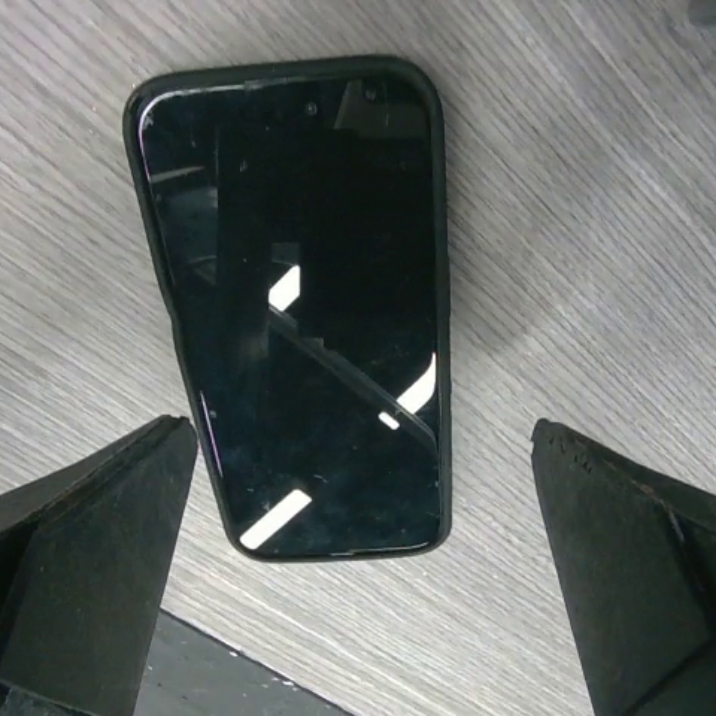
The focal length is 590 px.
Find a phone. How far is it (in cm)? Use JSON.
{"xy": [291, 179], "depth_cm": 14.2}
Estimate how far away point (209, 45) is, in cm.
13.8
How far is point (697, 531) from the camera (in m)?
0.078
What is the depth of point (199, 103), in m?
0.134
